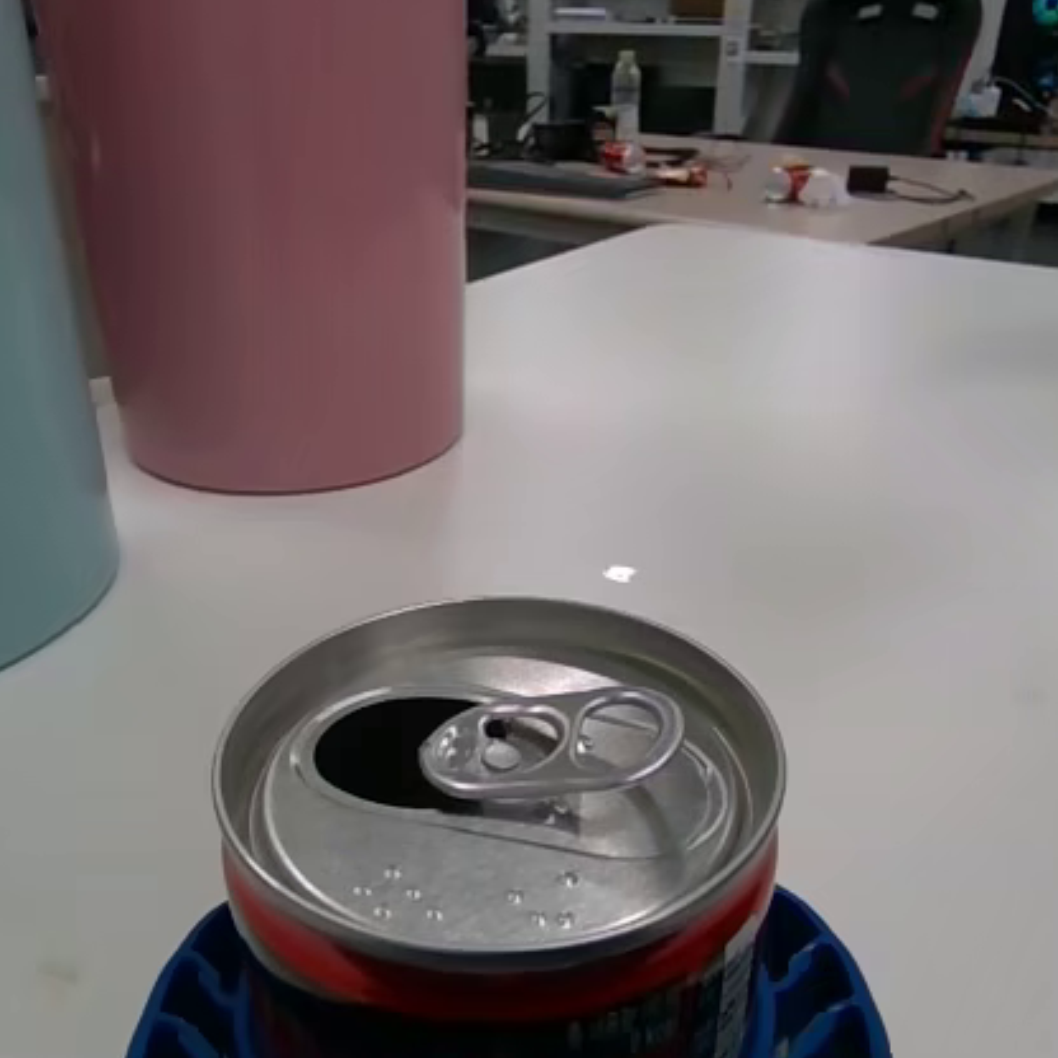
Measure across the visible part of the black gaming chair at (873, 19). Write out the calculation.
Actual size ≈ 48.2 cm
Opposite edges: (808, 6), (975, 40)
Size in pixels = √((975 - 808)² + (40 - 6)²) = 170 px
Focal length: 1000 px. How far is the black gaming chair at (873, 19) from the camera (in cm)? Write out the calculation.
Depth = focal length · actual size / size in pixels = 1000 · 48.2 / 170 = 283.5 cm
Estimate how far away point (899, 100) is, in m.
2.795
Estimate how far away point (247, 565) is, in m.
0.339
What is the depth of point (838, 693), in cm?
27.7
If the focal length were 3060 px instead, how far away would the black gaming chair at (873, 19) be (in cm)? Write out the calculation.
Depth = focal length · actual size / size in pixels = 3060 · 48.2 / 170 = 867.6 cm
